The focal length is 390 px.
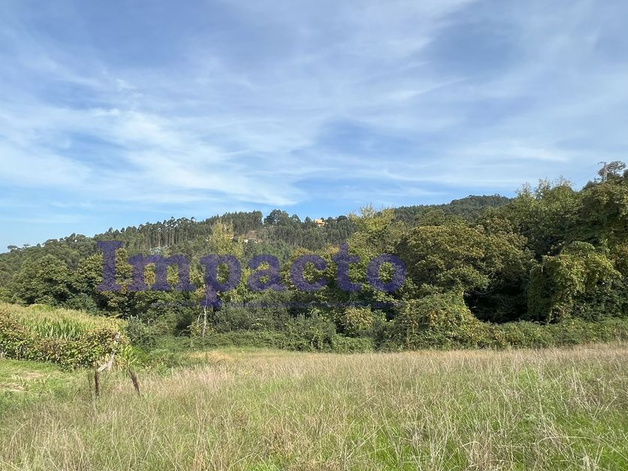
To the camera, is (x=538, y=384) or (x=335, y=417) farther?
(x=538, y=384)

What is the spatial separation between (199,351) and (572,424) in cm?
1902

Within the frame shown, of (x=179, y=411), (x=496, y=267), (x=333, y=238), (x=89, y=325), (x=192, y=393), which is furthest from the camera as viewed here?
(x=333, y=238)

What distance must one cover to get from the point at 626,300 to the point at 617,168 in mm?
13689

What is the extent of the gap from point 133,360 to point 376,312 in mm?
16963

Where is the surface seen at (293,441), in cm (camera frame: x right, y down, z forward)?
(-19, 175, 317)

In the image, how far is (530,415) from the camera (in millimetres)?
3690

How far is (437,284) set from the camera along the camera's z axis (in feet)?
86.2

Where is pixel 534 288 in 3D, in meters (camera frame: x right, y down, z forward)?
(11.28, 2.99, 22.67)

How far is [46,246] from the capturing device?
178 feet

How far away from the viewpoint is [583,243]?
21.2 m

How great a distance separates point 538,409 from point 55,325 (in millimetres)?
17885

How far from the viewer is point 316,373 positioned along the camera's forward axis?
303 inches

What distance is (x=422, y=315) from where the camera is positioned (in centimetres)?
2162

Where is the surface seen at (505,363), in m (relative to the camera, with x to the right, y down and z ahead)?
(3.14, 2.20, 7.02)

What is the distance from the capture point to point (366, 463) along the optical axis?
2.75 metres

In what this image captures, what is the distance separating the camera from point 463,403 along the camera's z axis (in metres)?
4.25

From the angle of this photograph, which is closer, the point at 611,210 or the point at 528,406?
the point at 528,406

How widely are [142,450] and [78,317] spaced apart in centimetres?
1830

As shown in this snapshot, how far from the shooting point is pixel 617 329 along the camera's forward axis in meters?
18.1

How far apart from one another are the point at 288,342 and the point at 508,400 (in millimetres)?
21347

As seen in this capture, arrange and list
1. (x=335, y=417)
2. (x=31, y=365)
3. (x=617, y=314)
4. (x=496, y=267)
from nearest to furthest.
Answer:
(x=335, y=417)
(x=31, y=365)
(x=617, y=314)
(x=496, y=267)

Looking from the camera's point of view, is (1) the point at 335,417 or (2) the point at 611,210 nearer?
(1) the point at 335,417
